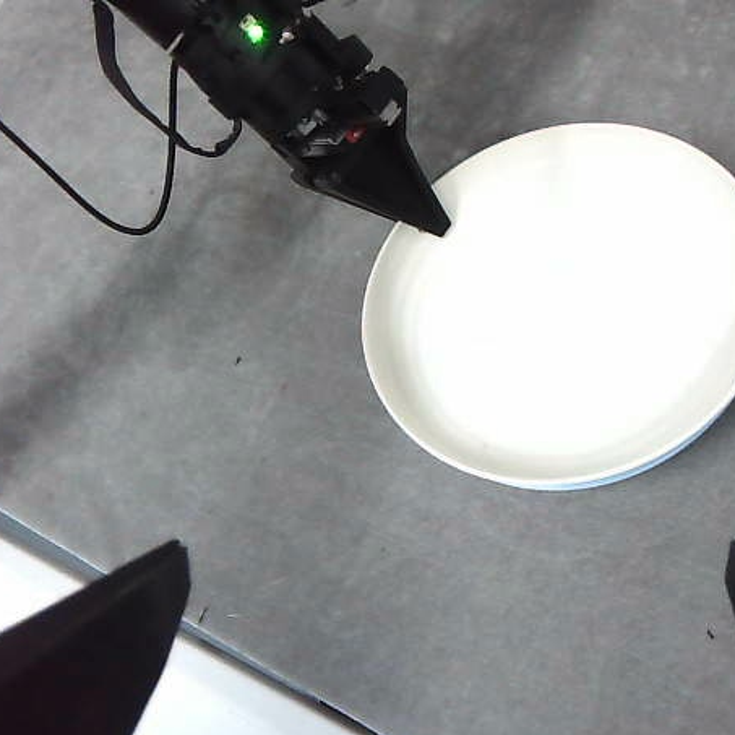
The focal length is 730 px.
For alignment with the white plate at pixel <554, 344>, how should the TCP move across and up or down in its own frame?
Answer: Right by 2.0 in / down by 1.9 in
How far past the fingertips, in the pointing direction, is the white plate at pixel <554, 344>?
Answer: Approximately 10.6 in
